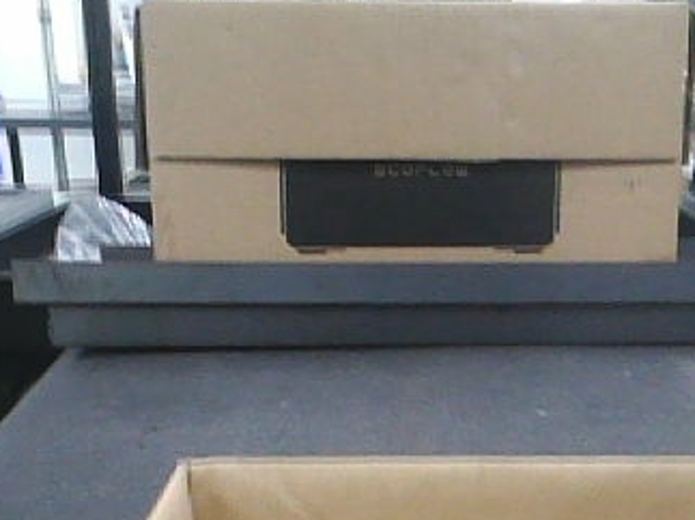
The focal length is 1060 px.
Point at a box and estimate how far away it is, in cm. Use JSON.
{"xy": [332, 132], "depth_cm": 93.6}
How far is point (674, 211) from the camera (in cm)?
96.4
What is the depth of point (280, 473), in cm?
32.3
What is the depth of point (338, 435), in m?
0.765
